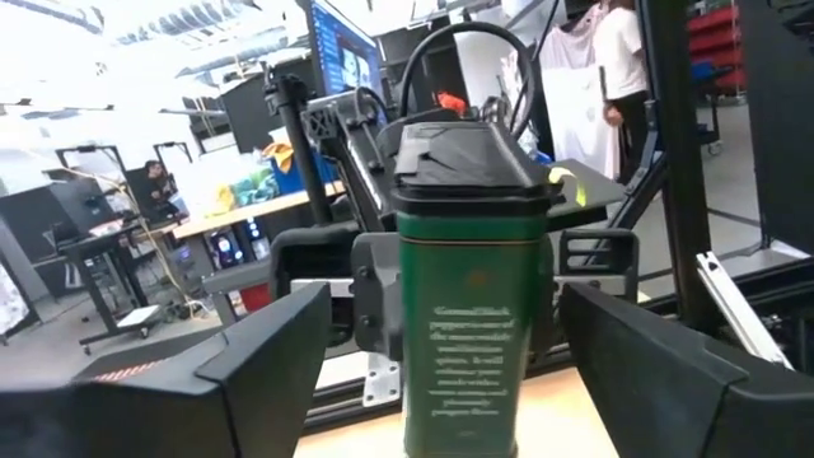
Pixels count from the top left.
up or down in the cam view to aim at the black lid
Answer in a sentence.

Seen from the hand camera, aiming at the black lid calls for a shift up.

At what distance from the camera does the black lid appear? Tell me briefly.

The black lid sits 9.6cm from the camera.

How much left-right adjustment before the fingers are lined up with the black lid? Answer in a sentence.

To be in line with the black lid, the fingertips should slide 0.3cm to the right.

